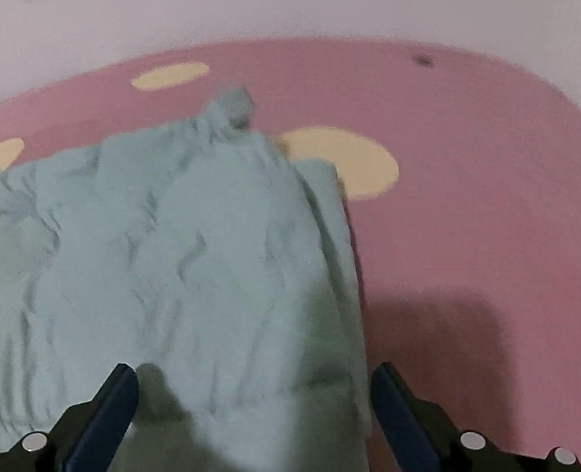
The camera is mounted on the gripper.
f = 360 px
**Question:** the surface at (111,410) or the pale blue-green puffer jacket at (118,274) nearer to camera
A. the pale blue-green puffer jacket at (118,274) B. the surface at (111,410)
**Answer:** B. the surface at (111,410)

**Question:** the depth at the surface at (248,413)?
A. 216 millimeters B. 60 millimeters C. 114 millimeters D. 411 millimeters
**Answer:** C. 114 millimeters

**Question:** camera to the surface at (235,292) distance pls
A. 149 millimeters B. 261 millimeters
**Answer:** A. 149 millimeters

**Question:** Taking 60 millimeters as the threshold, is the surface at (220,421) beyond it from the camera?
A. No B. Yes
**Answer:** B. Yes

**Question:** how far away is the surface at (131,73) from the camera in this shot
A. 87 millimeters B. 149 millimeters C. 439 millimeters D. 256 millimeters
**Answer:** C. 439 millimeters

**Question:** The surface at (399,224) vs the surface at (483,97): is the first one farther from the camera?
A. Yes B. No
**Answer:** B. No

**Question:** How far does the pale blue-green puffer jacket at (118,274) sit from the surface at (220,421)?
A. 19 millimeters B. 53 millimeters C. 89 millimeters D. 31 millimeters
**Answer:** C. 89 millimeters

